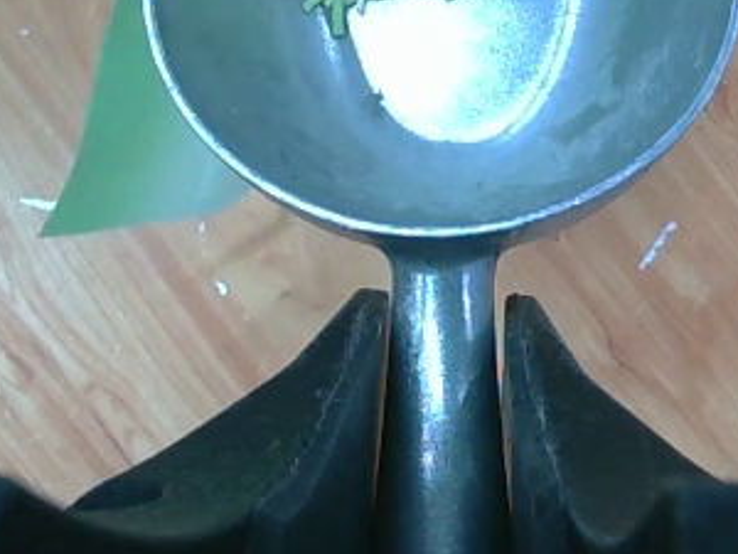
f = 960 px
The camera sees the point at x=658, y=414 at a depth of 41 cm.
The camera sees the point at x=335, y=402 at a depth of 10 cm.
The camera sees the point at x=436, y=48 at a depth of 15 cm.
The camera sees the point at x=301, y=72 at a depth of 14 cm.
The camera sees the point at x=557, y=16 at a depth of 15 cm.
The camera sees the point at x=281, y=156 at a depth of 13 cm.
